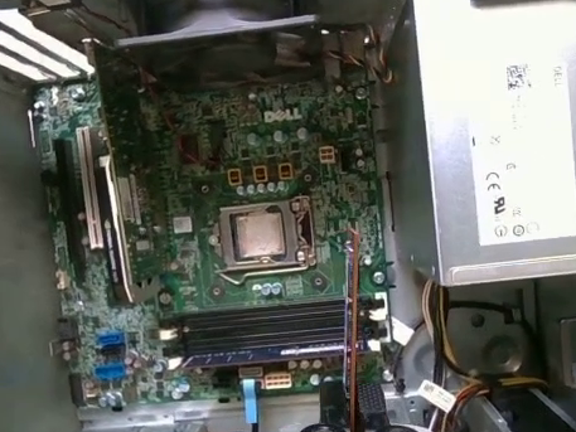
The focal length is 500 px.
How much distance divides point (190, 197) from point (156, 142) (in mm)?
46

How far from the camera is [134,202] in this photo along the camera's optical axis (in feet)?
1.044

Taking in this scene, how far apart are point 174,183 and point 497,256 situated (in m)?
0.238

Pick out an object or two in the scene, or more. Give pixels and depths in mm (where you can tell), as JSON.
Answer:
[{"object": "silver power supply", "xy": [523, 129], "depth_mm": 209}, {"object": "ram", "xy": [352, 299]}]

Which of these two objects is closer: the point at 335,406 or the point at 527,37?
the point at 335,406

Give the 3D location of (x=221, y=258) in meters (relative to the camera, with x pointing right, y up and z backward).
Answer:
(-0.049, -0.032, -0.366)

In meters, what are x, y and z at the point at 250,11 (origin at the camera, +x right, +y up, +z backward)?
(-0.016, 0.088, -0.222)

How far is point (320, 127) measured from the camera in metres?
0.360

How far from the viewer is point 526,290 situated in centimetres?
35.6

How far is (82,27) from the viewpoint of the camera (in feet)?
0.919

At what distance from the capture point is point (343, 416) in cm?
13.4

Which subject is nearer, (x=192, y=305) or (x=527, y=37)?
(x=527, y=37)

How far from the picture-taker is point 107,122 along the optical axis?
0.300 m

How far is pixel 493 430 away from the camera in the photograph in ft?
0.912

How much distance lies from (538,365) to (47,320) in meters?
0.361

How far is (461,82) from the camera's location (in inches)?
8.33

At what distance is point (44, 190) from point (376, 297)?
0.258m

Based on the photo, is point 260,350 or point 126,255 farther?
point 260,350
